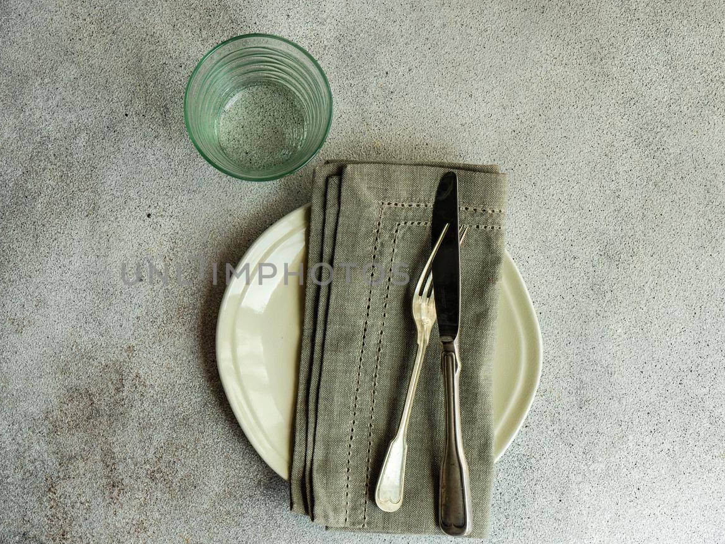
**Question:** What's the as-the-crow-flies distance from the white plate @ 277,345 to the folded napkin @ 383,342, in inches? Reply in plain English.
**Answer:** The white plate @ 277,345 and the folded napkin @ 383,342 are 2.5 inches apart.

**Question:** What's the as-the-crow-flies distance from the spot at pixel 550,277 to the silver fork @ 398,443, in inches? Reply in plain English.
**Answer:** The spot at pixel 550,277 and the silver fork @ 398,443 are 6.1 inches apart.

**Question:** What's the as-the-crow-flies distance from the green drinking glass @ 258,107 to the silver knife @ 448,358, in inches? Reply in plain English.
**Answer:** The green drinking glass @ 258,107 and the silver knife @ 448,358 are 7.7 inches apart.

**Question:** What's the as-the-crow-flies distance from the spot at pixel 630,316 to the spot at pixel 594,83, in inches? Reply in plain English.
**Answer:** The spot at pixel 630,316 and the spot at pixel 594,83 are 6.2 inches apart.

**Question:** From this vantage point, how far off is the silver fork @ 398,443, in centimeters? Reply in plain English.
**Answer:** The silver fork @ 398,443 sits 39.6 centimeters from the camera.

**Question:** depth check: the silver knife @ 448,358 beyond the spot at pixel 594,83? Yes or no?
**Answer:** No.

